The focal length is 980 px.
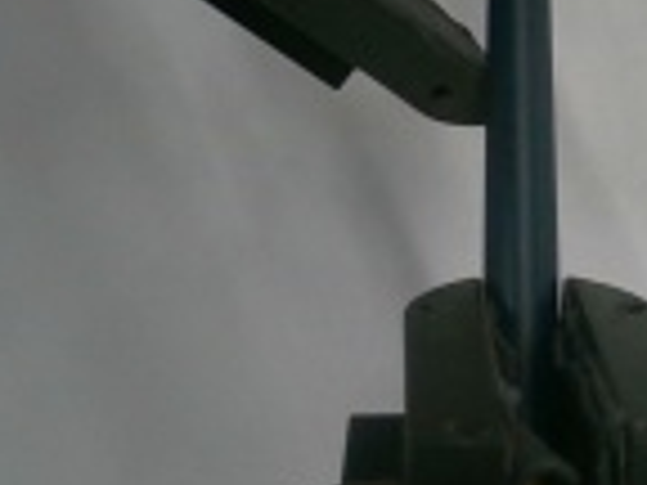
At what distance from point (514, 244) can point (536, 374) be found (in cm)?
1.3

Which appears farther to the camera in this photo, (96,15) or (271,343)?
(96,15)

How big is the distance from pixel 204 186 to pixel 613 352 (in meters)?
0.104

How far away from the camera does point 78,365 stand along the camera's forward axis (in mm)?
174

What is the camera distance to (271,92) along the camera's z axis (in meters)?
0.179

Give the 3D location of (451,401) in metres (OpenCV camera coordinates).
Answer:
(0.011, 0.013, 0.080)

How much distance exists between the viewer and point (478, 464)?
7.4cm

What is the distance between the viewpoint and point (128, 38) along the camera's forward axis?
187mm

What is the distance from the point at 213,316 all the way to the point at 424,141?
47 mm

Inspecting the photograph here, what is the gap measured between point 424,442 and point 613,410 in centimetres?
1.7

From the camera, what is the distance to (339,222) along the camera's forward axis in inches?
6.70

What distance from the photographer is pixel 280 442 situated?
0.535 feet

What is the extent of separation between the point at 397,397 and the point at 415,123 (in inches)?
1.88

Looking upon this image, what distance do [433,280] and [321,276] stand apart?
1.9 cm

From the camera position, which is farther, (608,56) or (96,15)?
(96,15)

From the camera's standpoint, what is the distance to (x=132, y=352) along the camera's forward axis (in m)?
0.172

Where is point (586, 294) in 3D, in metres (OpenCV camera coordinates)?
(0.027, 0.005, 0.098)

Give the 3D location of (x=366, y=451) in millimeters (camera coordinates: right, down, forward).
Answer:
(4, 19, 88)

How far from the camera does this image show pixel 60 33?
0.190m

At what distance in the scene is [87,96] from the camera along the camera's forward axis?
7.32 inches
